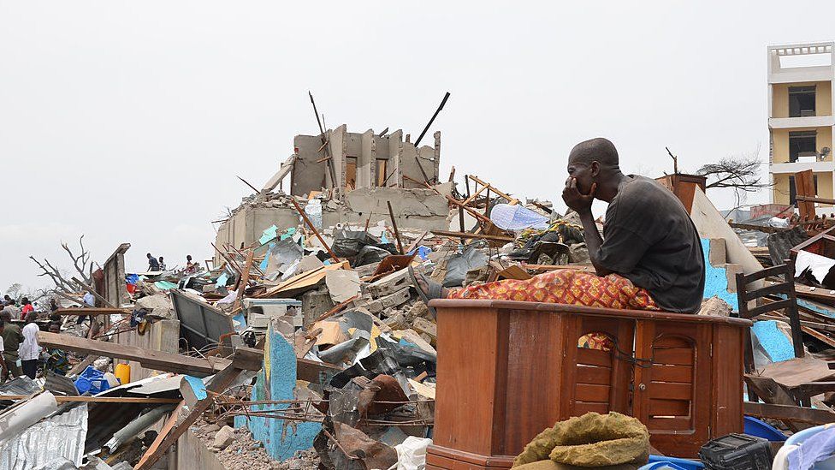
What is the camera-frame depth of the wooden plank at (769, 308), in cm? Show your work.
Edges: (747, 310), (797, 307)
Real size across the view ~ 40.1 cm
Apparent size = sqrt((797 - 747)**2 + (310 - 307)**2) = 50 px
Focal length ~ 850 px
Depth = focal length * real size / apparent size = 850 * 40.1 / 50 = 681.7 cm
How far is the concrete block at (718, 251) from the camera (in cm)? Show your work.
Edges: (717, 238), (717, 266)
Real size across the view ~ 32.0 cm
Apparent size = 266 - 238 = 28 px
Depth = focal length * real size / apparent size = 850 * 32.0 / 28 = 971.4 cm
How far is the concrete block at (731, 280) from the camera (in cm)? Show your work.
Edges: (730, 263), (735, 292)
Real size across the view ~ 33.1 cm
Apparent size = sqrt((735 - 730)**2 + (292 - 263)**2) = 29 px
Depth = focal length * real size / apparent size = 850 * 33.1 / 29 = 970.2 cm
